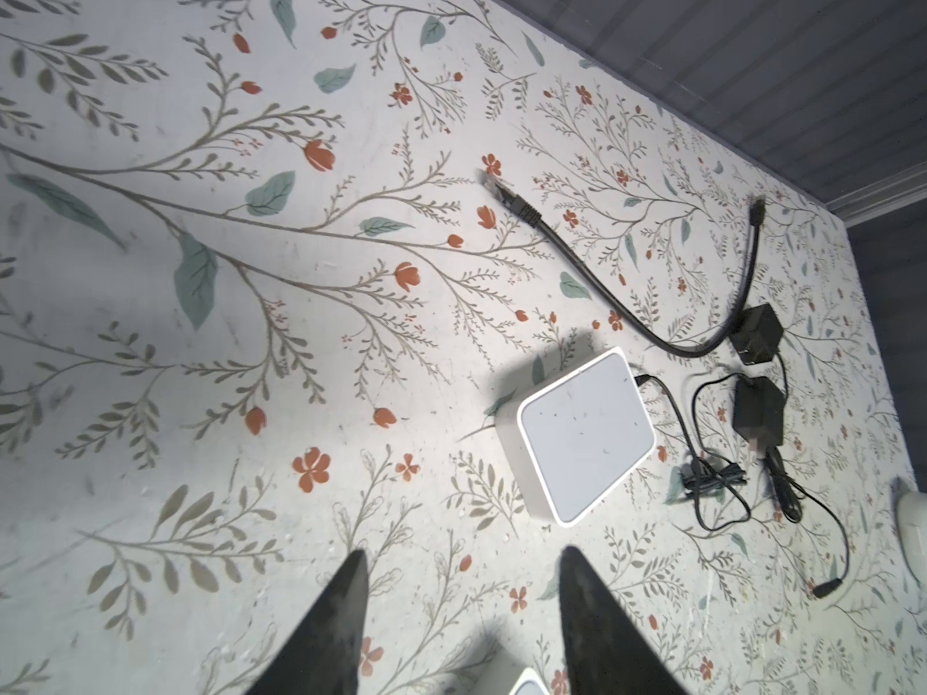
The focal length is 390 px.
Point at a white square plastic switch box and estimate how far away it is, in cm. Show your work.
Location: (576, 435)
Opposite edges: (549, 380), (606, 493)
Apparent span = sqrt((606 - 549)**2 + (493 - 380)**2) = 127 px
True span ~ 7.1 cm
Distance = focal length * true span / apparent span = 390 * 7.1 / 127 = 21.8 cm
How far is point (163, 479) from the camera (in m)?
0.148
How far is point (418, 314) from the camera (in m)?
0.218
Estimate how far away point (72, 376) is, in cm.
14.2
